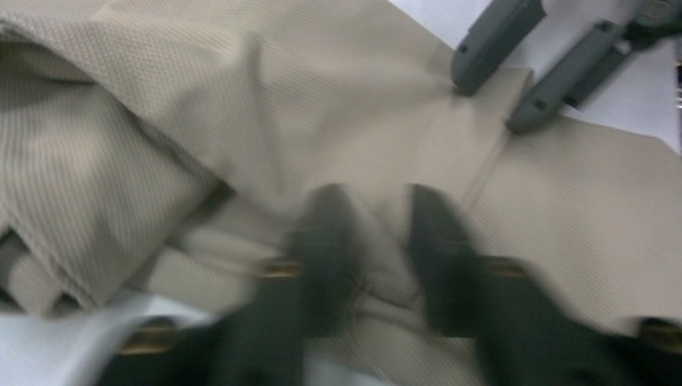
Of the spot at (x=234, y=219) and the spot at (x=443, y=153), the one sitting further away is the spot at (x=443, y=153).
The spot at (x=401, y=179) has a depth from the camera of 10.6 cm.
Measured in 3D, the distance from the spot at (x=336, y=95) to the spot at (x=325, y=163) is 2.5 cm.
